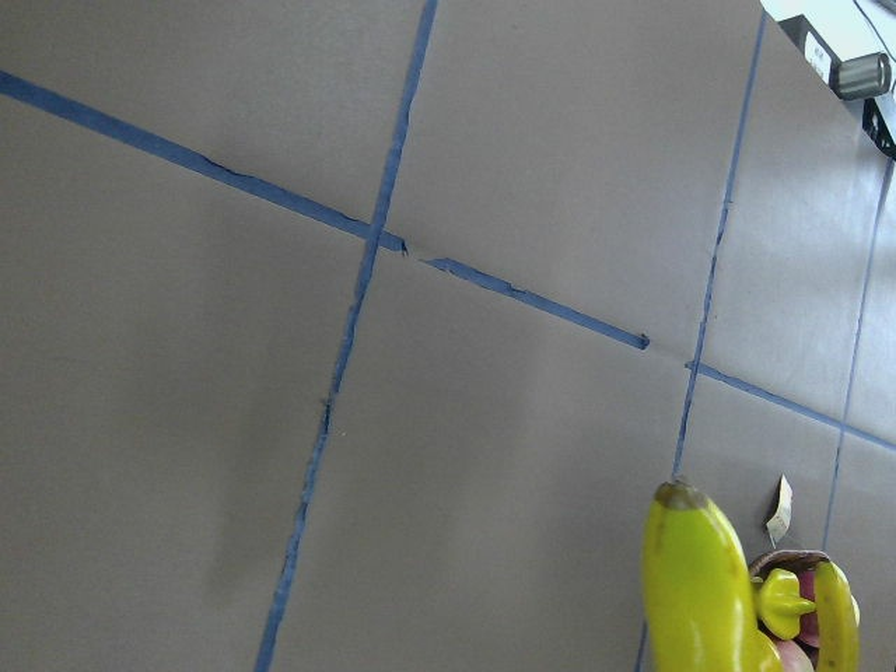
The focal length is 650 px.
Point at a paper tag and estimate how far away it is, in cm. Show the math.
Location: (779, 524)
Opposite edges: (772, 542), (790, 486)
Apparent span = √((790 − 772)² + (542 − 486)²) = 59 px
Physical span ≈ 7.3 cm
Depth = focal length × physical span ÷ apparent span = 650 × 7.3 ÷ 59 = 80.4 cm
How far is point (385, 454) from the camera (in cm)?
42.7
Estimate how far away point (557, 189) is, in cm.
51.6
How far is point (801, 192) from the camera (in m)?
0.78
